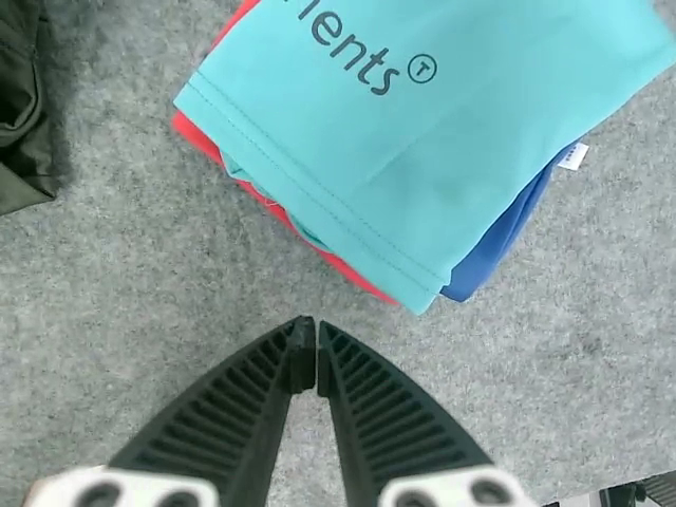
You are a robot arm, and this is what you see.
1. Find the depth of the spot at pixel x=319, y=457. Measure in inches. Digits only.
10.8
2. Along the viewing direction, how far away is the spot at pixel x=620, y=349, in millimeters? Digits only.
303
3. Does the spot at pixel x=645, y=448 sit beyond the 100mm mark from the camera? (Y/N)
Y
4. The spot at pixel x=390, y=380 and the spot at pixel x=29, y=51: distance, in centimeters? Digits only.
20.4
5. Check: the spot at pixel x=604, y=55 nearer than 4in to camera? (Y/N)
N
